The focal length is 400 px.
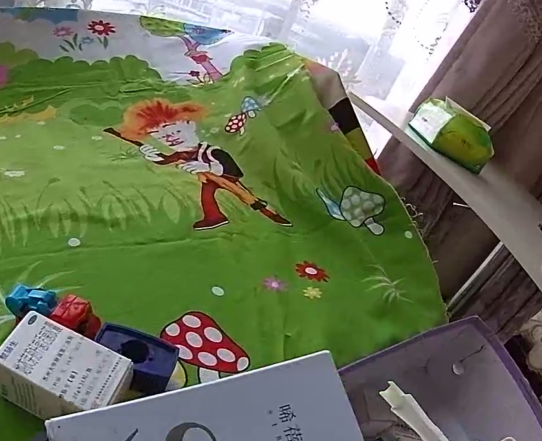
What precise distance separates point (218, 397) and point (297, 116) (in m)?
0.474

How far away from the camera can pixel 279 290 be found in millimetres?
340

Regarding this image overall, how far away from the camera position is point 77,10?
0.542 metres

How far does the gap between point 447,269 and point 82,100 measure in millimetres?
1261

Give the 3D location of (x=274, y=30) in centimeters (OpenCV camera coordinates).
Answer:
(1.9, -38.4, 73.9)

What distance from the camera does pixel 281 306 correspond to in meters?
0.323

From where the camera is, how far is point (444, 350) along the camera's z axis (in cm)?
48.1

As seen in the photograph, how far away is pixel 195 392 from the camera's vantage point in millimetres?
91

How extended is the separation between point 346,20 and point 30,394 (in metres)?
0.864

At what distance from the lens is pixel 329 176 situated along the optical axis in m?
0.501

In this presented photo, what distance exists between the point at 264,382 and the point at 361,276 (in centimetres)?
32.0

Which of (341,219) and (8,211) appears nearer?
(8,211)

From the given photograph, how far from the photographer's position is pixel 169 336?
260 mm

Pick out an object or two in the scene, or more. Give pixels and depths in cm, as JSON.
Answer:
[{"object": "green cartoon cloth", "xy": [105, 202], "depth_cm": 35.2}]

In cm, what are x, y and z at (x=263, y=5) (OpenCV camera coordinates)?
(0.1, -42.6, 70.3)

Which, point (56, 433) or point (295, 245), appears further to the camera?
point (295, 245)

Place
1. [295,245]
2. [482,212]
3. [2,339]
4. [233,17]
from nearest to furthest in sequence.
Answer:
[2,339] < [295,245] < [482,212] < [233,17]

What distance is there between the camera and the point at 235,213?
41.6cm
